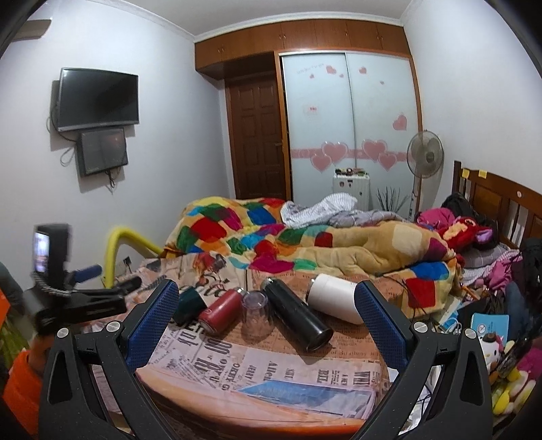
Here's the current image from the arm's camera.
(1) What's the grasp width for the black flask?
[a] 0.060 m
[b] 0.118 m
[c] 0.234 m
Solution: [a] 0.060 m
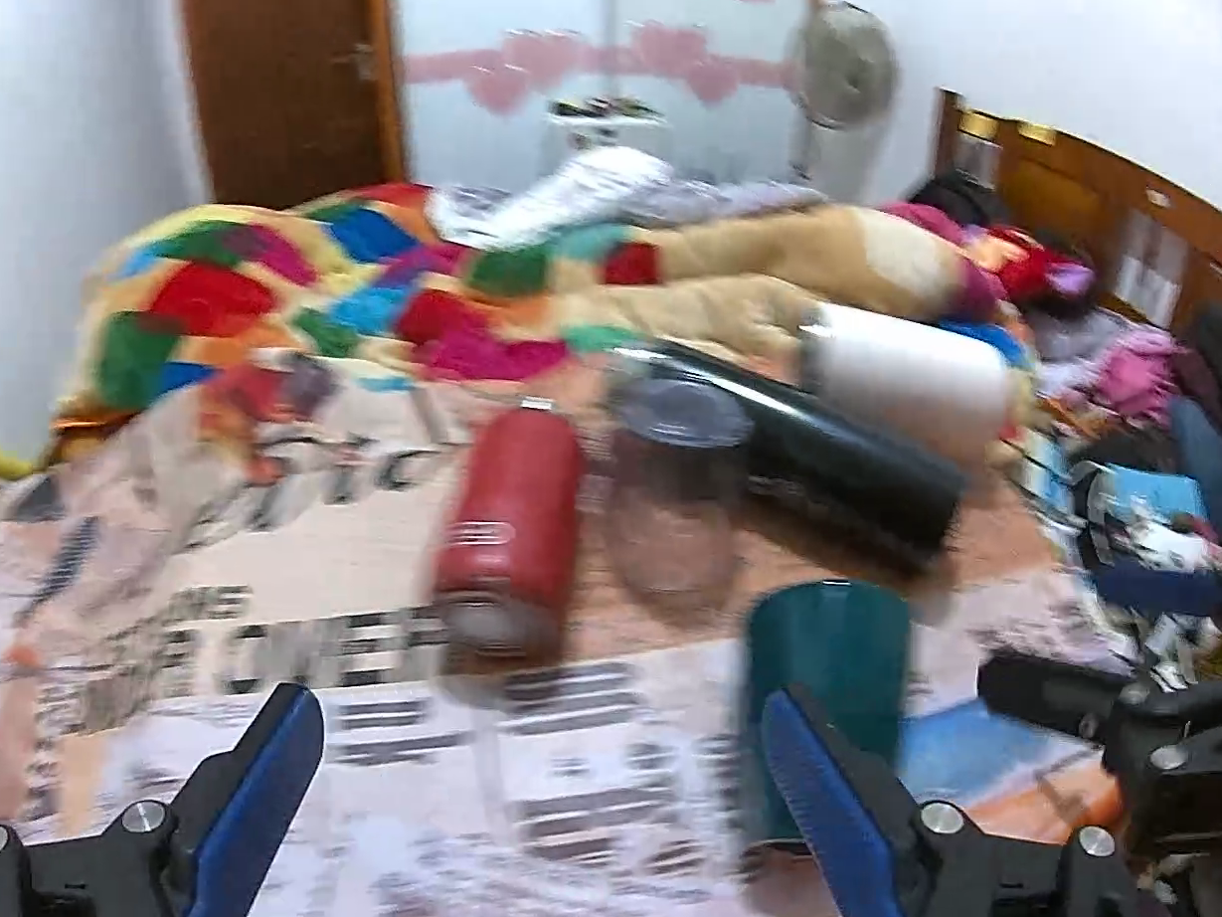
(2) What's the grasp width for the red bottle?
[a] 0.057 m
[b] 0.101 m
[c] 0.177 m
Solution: [a] 0.057 m
